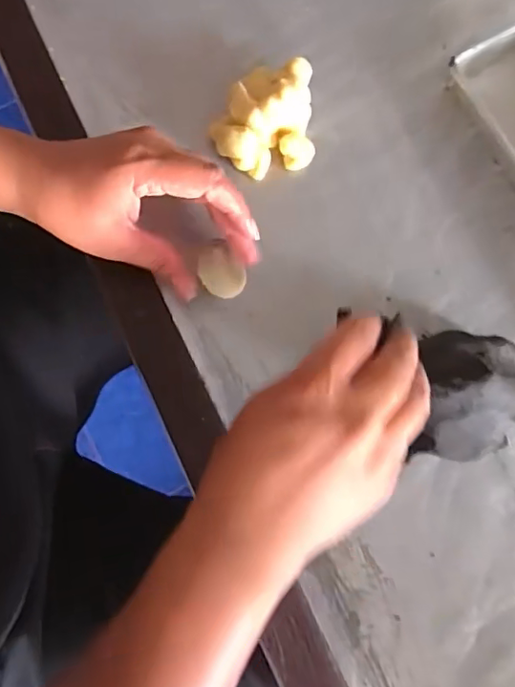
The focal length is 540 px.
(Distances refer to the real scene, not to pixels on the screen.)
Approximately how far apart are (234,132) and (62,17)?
177 millimetres

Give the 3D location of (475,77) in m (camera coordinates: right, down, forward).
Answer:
(0.162, -0.206, 0.427)

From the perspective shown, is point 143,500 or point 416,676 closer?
point 416,676

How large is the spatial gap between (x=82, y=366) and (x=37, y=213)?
0.664ft

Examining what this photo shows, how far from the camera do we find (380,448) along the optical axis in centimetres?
27.4

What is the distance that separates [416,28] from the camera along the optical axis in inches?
16.85

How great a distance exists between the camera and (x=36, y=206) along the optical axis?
1.021 feet

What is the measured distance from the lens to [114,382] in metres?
1.07

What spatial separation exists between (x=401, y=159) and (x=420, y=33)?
107 millimetres

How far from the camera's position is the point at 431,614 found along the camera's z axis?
0.37m

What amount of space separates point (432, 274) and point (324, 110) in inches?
5.79

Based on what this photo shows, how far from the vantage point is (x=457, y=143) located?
417 mm

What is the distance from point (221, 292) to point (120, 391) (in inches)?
30.30

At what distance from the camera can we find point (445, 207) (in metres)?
0.41

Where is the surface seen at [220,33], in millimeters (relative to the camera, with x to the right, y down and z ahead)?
(-32, -246, 413)

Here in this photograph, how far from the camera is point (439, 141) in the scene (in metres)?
0.42

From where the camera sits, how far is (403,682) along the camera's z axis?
0.36 meters

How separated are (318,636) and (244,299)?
0.719 feet

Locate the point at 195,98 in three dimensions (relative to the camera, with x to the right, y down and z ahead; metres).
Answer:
(-0.051, -0.190, 0.403)
